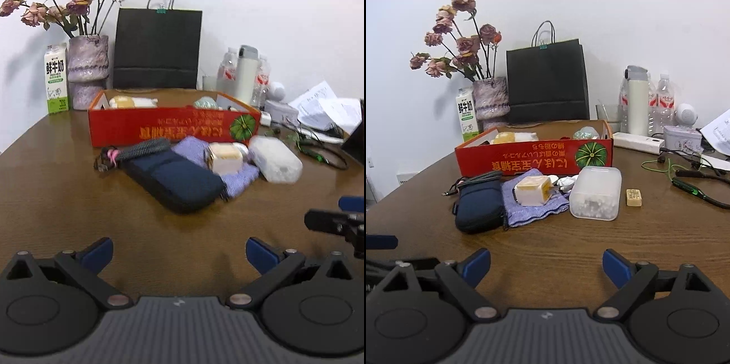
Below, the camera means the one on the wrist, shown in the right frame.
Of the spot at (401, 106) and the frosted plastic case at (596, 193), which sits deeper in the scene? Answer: Probably the spot at (401, 106).
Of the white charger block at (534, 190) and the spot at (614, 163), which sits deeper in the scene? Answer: Probably the spot at (614, 163).
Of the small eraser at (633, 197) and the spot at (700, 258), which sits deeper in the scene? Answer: Probably the small eraser at (633, 197).
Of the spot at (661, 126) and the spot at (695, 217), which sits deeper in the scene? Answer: Probably the spot at (661, 126).
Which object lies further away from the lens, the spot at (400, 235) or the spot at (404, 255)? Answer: The spot at (400, 235) is farther.
